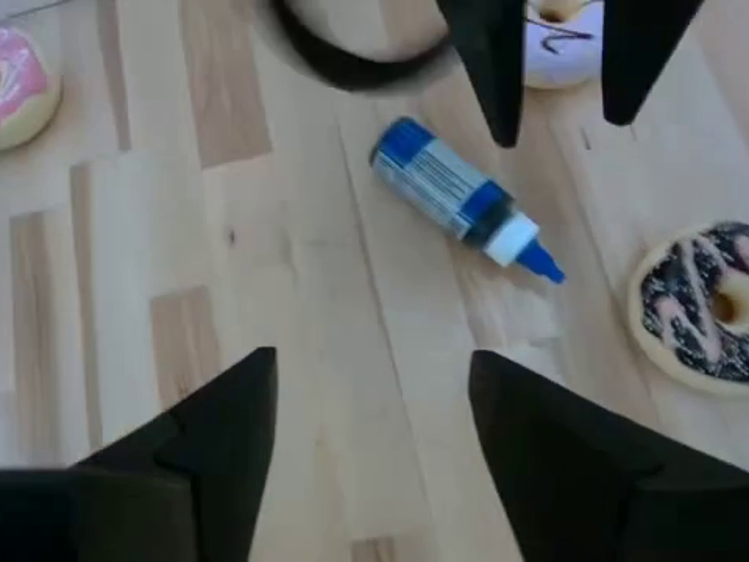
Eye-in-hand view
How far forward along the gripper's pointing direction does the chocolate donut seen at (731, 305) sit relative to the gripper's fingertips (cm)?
Approx. 12.8 centimeters
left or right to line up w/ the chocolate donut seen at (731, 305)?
Right
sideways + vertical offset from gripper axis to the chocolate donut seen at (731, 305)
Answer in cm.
Right 18.4 centimeters, down 3.9 centimeters
